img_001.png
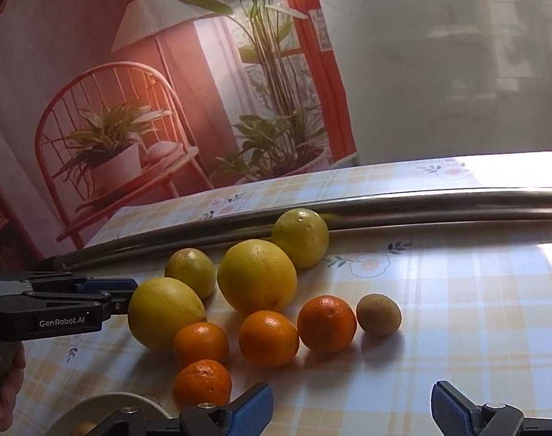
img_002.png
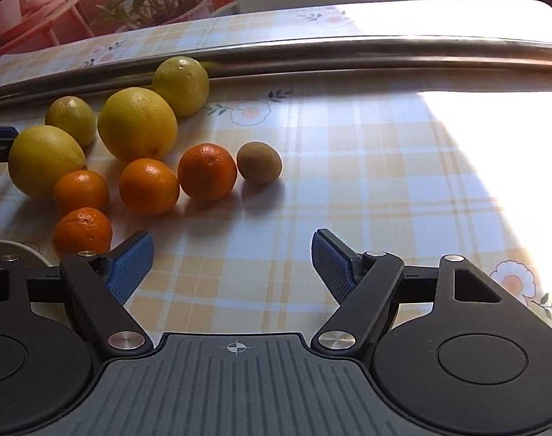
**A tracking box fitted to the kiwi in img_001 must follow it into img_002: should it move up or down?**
up

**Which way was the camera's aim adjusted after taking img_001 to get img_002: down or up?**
down

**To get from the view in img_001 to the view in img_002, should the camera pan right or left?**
right

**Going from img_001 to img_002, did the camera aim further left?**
no

